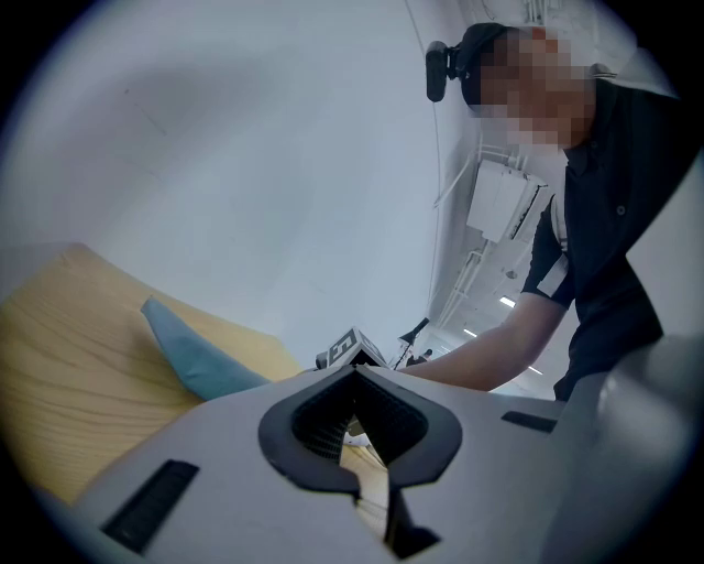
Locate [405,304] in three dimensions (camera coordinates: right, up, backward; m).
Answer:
(0.573, -0.254, -1.777)

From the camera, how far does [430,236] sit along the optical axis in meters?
1.450

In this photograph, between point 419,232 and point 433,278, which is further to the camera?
point 433,278

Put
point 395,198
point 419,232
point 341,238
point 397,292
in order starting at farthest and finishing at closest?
point 397,292 > point 419,232 > point 395,198 > point 341,238

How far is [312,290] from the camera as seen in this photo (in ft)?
2.012

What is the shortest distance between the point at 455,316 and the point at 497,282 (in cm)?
286.4

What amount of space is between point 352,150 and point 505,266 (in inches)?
157.98

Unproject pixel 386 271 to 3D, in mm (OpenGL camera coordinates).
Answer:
(209, 63, -1031)

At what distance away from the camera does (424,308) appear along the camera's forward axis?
10.396 ft

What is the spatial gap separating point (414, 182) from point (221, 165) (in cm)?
89.7

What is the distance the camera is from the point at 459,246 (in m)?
2.919

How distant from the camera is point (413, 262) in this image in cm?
136.9

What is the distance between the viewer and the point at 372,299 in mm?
1054

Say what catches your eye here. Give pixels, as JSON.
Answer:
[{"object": "umbrella", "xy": [191, 356]}]

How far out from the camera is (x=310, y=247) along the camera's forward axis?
20.59 inches

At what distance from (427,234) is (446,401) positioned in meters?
1.500

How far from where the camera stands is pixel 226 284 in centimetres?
36.7

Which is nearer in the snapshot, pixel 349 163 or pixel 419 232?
pixel 349 163
